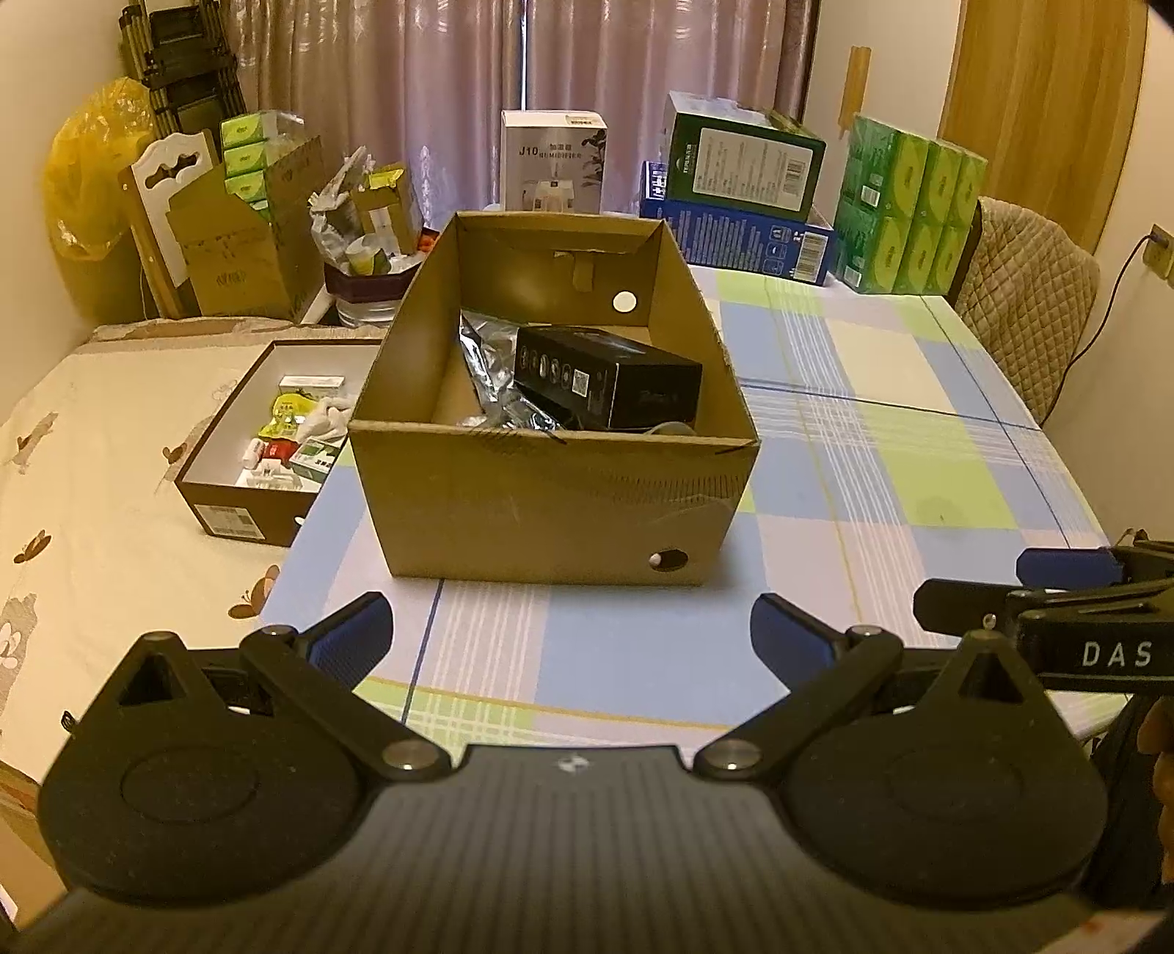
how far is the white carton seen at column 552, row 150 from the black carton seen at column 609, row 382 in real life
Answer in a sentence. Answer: Measured in 3D, the distance from the black carton seen at column 609, row 382 to the white carton seen at column 552, row 150 is 468 mm.
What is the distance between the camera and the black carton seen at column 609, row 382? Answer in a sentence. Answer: The distance between the lens and the black carton seen at column 609, row 382 is 336 mm.
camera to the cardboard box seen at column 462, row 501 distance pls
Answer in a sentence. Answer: Along the camera's viewing axis, the cardboard box seen at column 462, row 501 is 295 mm out.
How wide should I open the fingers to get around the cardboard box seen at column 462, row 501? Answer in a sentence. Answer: The width of the cardboard box seen at column 462, row 501 is 217 mm.
